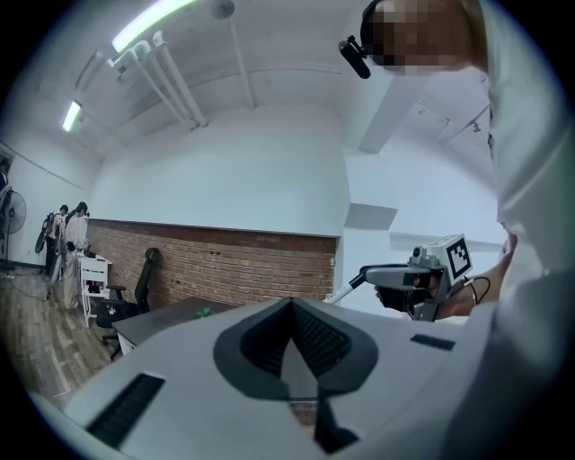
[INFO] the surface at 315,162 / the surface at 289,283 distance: 1.126 meters
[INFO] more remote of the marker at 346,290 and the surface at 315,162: The surface at 315,162
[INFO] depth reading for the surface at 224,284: 1.117 meters
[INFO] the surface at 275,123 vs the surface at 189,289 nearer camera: The surface at 189,289
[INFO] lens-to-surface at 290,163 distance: 1.180 meters
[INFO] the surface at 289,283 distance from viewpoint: 1.110 meters
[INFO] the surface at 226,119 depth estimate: 1.357 meters
